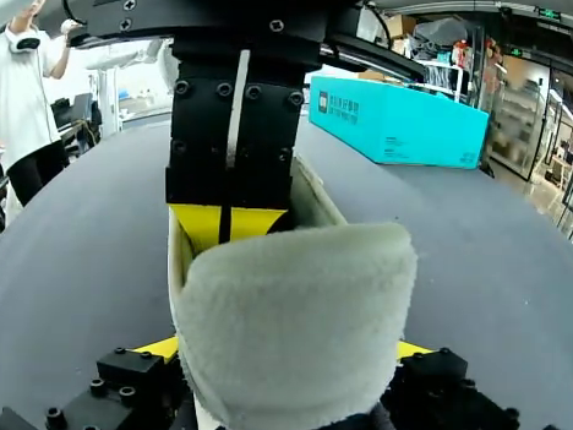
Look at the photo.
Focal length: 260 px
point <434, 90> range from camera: 281.1cm
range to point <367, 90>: 40.2cm
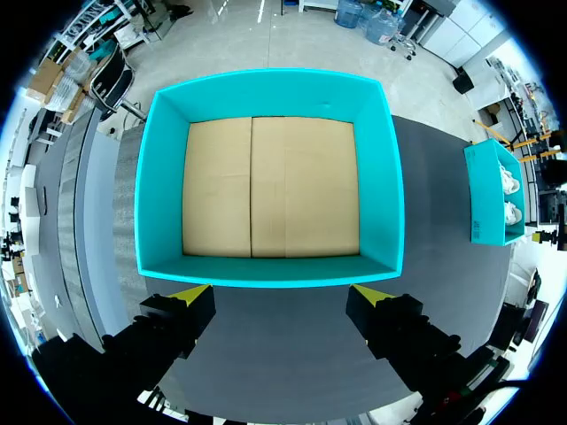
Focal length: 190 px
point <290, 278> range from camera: 21.9cm
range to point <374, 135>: 26.3cm
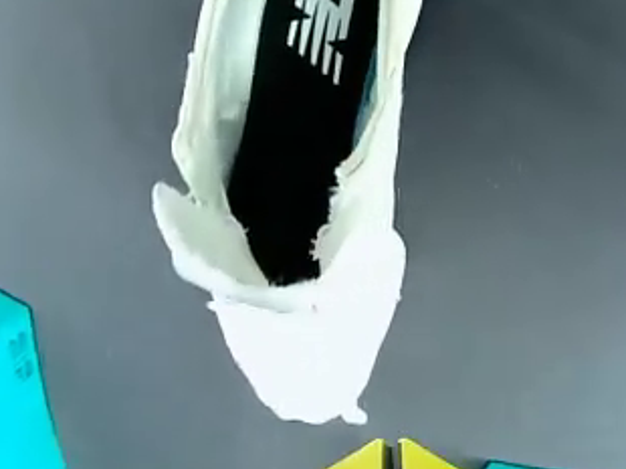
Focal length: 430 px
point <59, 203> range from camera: 28.8cm
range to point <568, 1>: 18.5cm
